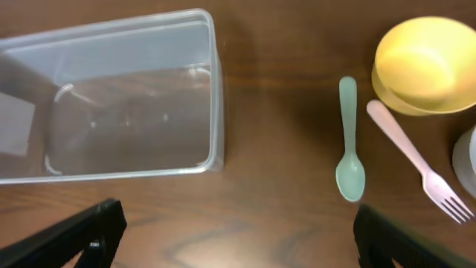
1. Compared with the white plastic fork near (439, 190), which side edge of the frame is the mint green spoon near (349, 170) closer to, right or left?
left
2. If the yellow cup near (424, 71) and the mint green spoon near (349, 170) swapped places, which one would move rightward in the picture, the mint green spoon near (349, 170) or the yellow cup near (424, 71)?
the mint green spoon
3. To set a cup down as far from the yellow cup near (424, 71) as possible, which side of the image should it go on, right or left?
left
